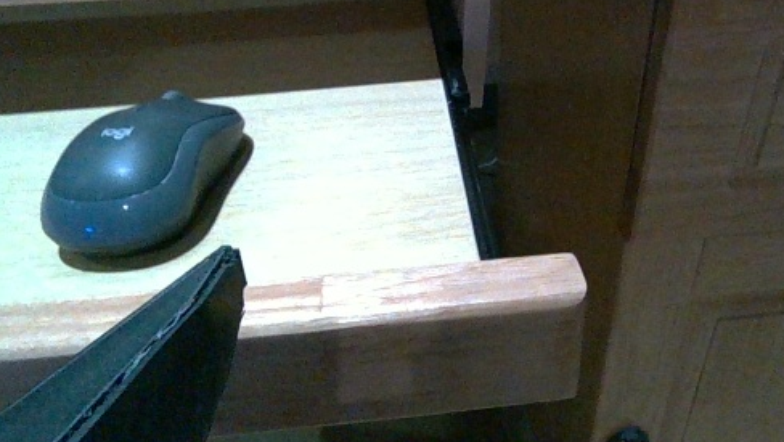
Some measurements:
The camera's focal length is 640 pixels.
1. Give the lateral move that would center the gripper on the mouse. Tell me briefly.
11.8 cm to the left, roughly.
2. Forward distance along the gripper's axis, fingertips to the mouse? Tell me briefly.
About 10.7 cm.
